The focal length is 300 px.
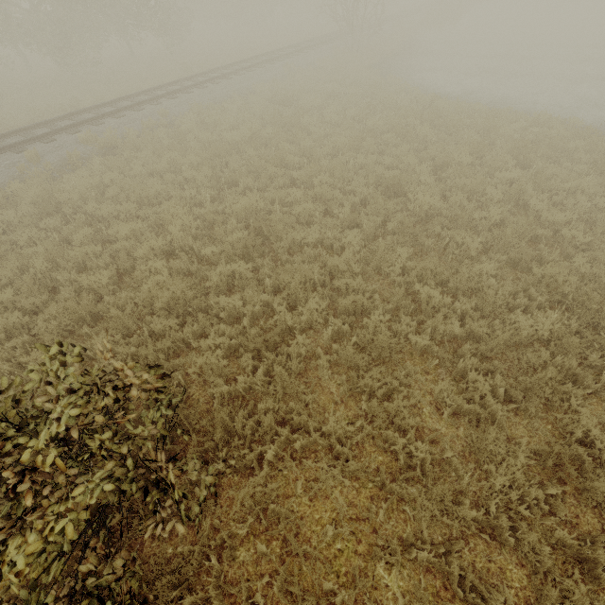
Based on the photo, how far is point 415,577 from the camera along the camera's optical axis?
3236 millimetres

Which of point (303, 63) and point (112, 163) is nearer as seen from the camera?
point (112, 163)

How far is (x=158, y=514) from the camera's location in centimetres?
278

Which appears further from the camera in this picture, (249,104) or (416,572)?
(249,104)

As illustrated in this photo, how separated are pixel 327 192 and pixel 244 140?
4954mm

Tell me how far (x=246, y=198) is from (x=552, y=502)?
25.3 feet

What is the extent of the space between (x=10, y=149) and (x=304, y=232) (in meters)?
11.4

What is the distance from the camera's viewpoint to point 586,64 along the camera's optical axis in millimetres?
18156

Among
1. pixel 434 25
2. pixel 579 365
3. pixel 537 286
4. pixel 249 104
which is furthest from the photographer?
pixel 434 25

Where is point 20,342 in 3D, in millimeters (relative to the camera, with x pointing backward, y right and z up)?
(-5355, -4996, -711)

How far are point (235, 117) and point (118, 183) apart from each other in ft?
21.5

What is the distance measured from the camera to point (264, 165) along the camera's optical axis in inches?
372

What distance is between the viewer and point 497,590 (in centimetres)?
314

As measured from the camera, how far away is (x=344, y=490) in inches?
150

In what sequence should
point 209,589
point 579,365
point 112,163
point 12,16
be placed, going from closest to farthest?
point 209,589 → point 579,365 → point 112,163 → point 12,16

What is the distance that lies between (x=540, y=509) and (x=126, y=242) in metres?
8.49

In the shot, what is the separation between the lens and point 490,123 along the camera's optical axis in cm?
1060

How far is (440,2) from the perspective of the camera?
3109 centimetres

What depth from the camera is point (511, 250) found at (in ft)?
21.4

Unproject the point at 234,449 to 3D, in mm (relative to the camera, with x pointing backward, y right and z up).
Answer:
(-3986, -891, -1937)

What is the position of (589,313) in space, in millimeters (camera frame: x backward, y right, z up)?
(-4996, 4738, -180)

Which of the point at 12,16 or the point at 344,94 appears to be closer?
the point at 344,94
